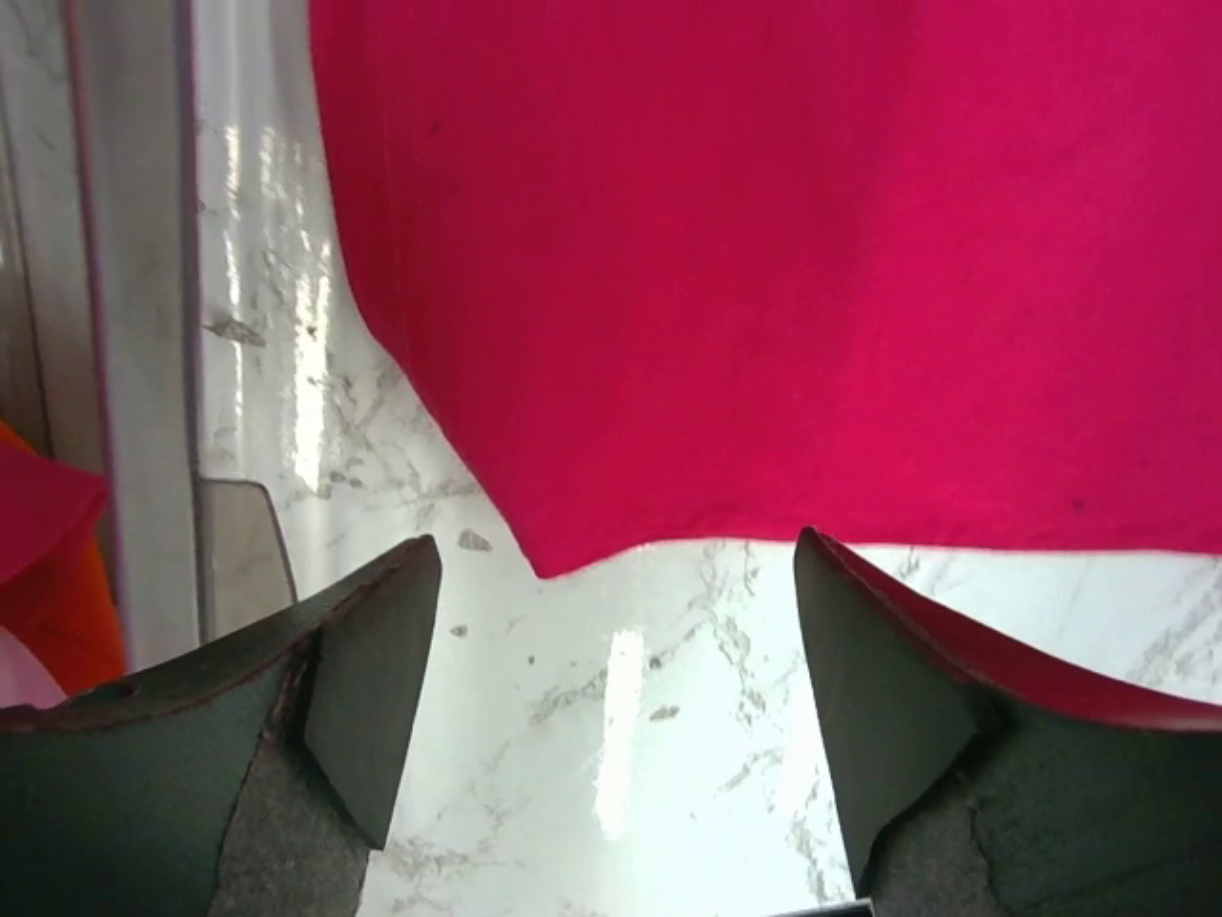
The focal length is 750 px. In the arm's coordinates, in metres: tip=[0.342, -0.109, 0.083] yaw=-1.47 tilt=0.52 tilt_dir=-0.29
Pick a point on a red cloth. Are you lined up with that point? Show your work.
Red cloth: at (854, 268)
Spot straight below the gripper: (563, 431)
Error right in the picture ≈ 0.084 m
Error up in the picture ≈ 0.043 m
Picture right, in the arm's axes = (cos(yaw), sin(yaw)) = (cos(-1.47), sin(-1.47)) = (0.101, -0.995)
Picture up, in the arm's axes = (-sin(yaw), cos(yaw)) = (0.995, 0.101)
Move = error right × picture right + error up × picture up = 0.084 × (0.101, -0.995) + 0.043 × (0.995, 0.101) = (0.051, -0.079) m
Goal = tip + move = (0.342, -0.109) + (0.051, -0.079) = (0.393, -0.188) m
Distance to move = √(0.051² + (-0.079)²) = 0.094 m
Lined up (within 0.02 m)? 0.094 ≥ 0.02, so no
